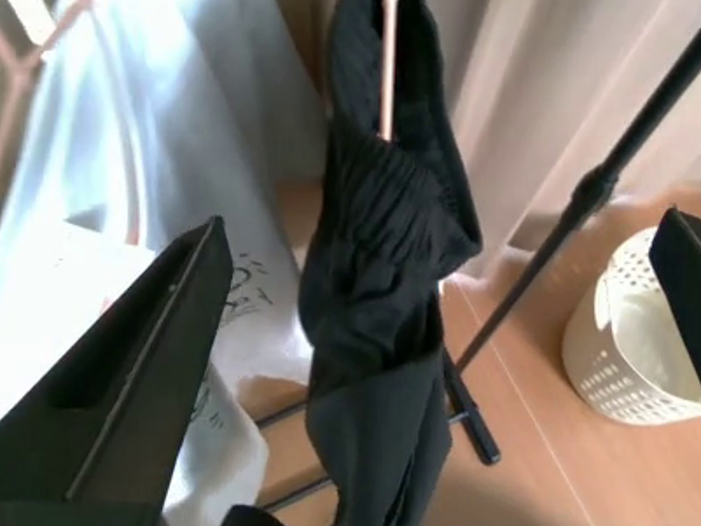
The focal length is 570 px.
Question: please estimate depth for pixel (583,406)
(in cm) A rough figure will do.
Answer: 131

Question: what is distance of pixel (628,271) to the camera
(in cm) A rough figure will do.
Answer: 123

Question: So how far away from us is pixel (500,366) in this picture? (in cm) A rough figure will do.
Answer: 135

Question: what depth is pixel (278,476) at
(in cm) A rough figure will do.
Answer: 117

